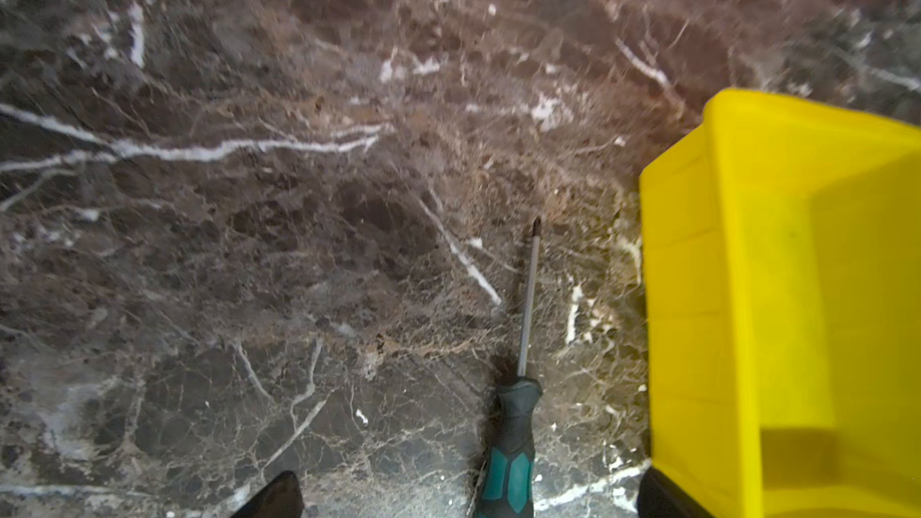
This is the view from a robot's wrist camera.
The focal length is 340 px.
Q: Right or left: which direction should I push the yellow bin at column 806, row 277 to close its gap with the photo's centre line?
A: left
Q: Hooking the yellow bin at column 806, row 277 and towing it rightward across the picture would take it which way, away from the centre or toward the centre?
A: away from the centre
